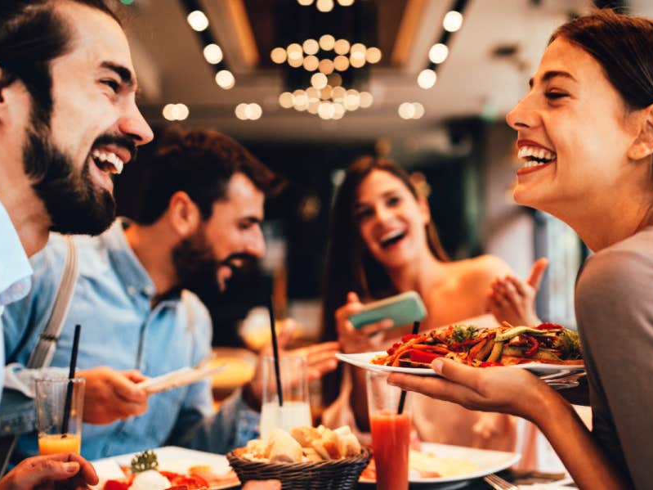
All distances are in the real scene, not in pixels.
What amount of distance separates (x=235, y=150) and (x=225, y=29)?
4.35 m

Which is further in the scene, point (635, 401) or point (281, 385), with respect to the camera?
point (281, 385)

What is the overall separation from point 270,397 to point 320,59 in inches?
184

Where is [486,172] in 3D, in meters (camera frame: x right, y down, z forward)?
(2.61, -1.18, 11.40)

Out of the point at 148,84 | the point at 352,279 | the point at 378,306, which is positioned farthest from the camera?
the point at 148,84

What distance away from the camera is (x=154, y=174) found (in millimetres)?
2999

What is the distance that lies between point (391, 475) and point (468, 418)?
1123mm

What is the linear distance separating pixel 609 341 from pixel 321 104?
21.0 ft

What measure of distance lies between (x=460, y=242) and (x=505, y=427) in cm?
984

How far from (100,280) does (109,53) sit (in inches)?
53.5

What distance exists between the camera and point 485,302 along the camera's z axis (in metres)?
3.20

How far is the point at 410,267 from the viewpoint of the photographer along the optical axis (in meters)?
3.36

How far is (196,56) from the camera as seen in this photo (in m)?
8.12

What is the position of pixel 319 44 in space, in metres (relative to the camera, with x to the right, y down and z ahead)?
(-0.05, -1.65, 5.88)

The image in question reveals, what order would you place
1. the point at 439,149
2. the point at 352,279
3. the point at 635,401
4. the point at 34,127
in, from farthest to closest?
the point at 439,149 > the point at 352,279 > the point at 34,127 > the point at 635,401

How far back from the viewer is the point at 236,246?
297 cm

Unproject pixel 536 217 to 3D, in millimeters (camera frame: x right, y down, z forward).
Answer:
(3330, -441, 11050)

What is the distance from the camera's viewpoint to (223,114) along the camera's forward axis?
10814mm

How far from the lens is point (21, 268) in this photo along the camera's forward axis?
1.24m

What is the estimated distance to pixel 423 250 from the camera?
134 inches

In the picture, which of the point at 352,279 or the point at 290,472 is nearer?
the point at 290,472

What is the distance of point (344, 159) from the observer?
41.1ft

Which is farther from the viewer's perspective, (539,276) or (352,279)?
(352,279)
